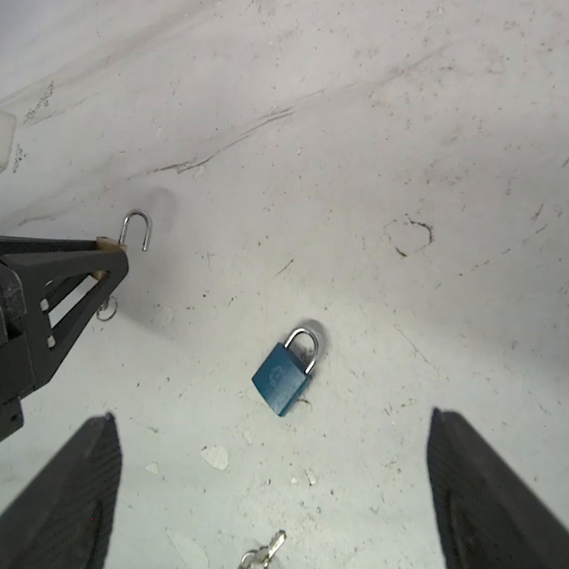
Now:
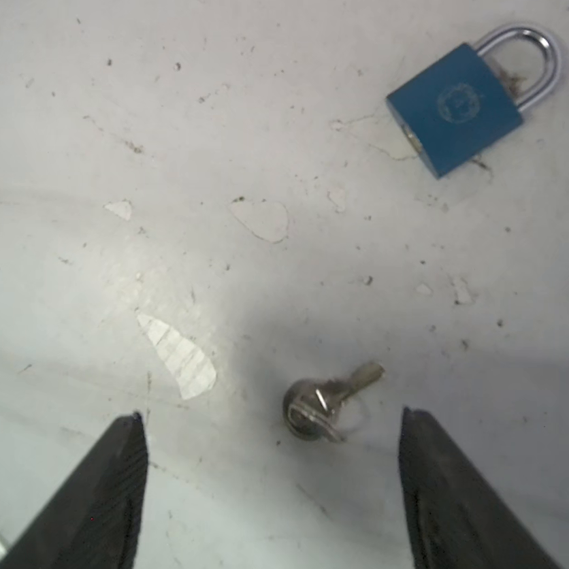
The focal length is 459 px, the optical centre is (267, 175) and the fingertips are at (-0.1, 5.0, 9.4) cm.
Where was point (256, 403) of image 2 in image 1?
out of view
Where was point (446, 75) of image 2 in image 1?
[271, 363]
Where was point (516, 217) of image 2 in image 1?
[326, 427]
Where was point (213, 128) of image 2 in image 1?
[187, 410]
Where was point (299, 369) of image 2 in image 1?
[246, 546]
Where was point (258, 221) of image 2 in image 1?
[214, 459]
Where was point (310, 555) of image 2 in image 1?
out of view
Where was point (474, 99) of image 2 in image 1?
[283, 373]
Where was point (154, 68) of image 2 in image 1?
[157, 383]
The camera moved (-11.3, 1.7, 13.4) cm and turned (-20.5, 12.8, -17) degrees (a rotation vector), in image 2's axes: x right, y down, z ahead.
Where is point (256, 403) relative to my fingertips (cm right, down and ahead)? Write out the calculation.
Match in image 1: out of view, so can't triangulate
Estimated depth ≈ 13.0 cm
Right of the camera ≈ -0.3 cm
Down from the camera ≈ 6.1 cm
From the fingertips = (right, down, depth) - fingertips = (-0.3, 6.1, 13.0) - (-0.1, 5.0, 9.4) = (-0.2, 1.1, 3.6) cm
If I closed now, would that point be between the fingertips? no
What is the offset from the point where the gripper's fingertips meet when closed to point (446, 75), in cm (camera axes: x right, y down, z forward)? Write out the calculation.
Match in image 1: (271, 363)
Lens distortion: small
Without the rotation = (271, 363) rotated by (20.5, -12.8, 17) degrees = (141, 172)
Parallax in x = 141 - 446 = -305 px
Pixels from centre = 141 - 267 = -126 px
Depth = (focal length · move right - pixels from centre · move ahead) / parallax = (459 · (-11.3) - (-126) · 13.4) / (-305) = (-5186.7 - (-1688.4)) / (-305) = -3498.3 / (-305) = 11.5 cm
Right of the camera = (x - centre x) · depth / focal length = (446 - 267) · 11.5 / 459 = 4.5 cm
Down from the camera = (y - centre y) · depth / focal length = (75 - 175) · 11.5 / 459 = -2.5 cm
From the fingertips = (right, down, depth) - fingertips = (4.5, -2.5, 11.5) - (-0.1, 5.0, 9.4) = (4.6, -7.5, 2.1) cm
If I closed now, would that point be between the fingertips? no
